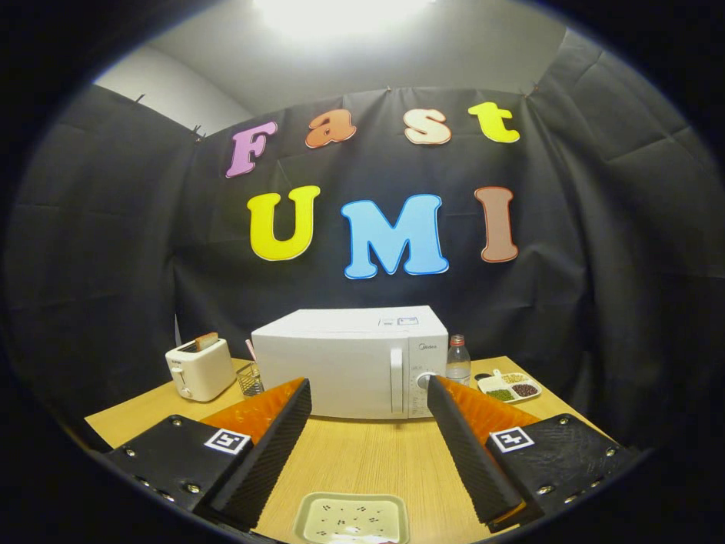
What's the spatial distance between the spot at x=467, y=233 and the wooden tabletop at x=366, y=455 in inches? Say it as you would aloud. thirty inches
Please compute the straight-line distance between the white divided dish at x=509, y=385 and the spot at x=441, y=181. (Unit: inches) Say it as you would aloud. thirty inches
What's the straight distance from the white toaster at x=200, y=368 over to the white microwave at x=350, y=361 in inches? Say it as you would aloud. sixteen inches
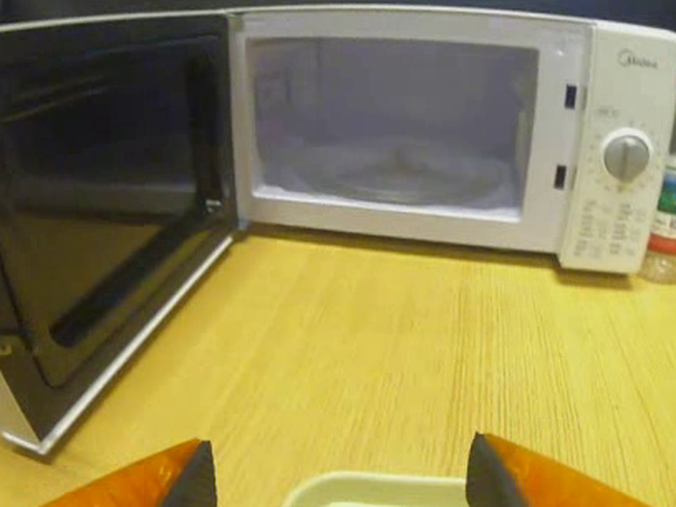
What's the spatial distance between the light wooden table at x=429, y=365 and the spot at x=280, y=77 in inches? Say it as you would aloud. thirteen inches
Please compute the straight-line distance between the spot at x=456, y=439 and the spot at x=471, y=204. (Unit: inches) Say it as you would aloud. eleven inches
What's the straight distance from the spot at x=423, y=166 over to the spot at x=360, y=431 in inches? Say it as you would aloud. fourteen inches
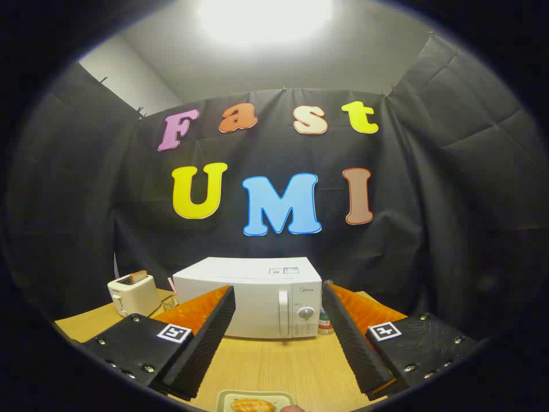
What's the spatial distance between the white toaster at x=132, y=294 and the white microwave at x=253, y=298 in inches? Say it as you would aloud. seventeen inches
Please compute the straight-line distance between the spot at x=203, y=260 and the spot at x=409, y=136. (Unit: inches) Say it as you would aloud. forty-seven inches
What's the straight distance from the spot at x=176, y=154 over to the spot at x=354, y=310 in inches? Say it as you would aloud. forty-three inches
